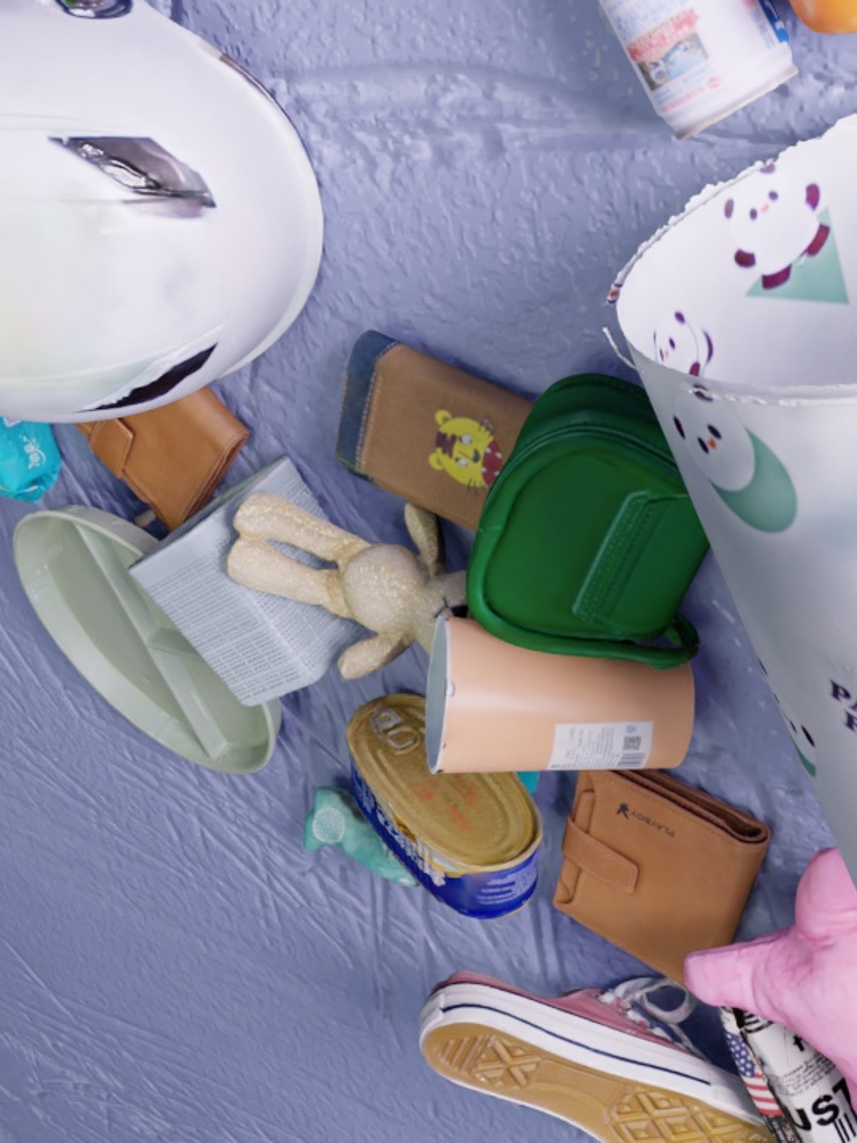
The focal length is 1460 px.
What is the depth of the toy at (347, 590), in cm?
77.1
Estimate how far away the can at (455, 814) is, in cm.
83.9
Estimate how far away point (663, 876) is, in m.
0.79
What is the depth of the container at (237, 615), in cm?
84.6
